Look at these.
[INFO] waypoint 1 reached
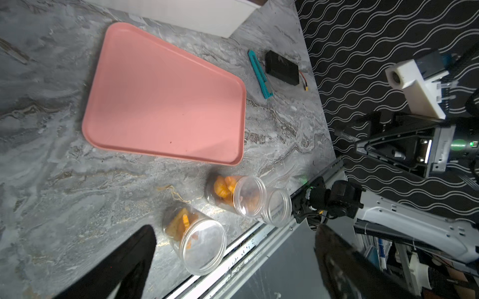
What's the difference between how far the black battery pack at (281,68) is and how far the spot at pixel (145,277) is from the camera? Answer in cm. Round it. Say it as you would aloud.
forty-four centimetres
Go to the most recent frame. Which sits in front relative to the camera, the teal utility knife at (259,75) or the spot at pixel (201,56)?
the spot at pixel (201,56)
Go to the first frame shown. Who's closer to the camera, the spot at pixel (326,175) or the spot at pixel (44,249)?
the spot at pixel (44,249)
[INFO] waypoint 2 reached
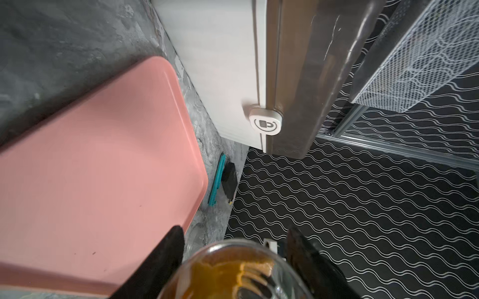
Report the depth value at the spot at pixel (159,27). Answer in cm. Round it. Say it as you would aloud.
twenty centimetres
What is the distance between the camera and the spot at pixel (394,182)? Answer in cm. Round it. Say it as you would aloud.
seventy-four centimetres
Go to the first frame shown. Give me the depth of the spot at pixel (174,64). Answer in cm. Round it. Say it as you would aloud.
thirty-five centimetres
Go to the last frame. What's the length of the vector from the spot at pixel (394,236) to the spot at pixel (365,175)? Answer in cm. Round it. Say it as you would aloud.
twenty-four centimetres
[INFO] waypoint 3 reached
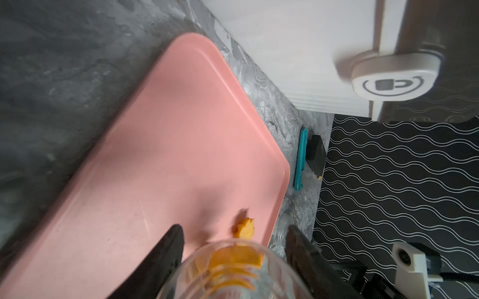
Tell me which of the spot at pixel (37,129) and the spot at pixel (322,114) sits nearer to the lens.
the spot at pixel (37,129)
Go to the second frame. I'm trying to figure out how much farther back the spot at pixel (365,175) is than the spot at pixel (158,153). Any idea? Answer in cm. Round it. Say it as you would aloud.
fifty-three centimetres
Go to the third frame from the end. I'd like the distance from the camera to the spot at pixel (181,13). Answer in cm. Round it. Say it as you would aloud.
thirty-three centimetres
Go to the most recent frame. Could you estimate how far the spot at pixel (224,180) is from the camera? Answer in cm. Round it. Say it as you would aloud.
nineteen centimetres
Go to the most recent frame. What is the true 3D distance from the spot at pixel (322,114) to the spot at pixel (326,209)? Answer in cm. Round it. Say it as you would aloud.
forty centimetres
